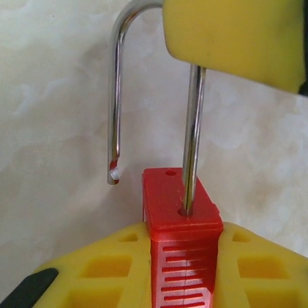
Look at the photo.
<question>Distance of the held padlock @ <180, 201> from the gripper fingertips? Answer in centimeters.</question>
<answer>1.4 centimeters</answer>
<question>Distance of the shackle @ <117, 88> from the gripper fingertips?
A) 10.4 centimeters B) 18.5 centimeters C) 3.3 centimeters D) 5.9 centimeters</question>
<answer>D</answer>
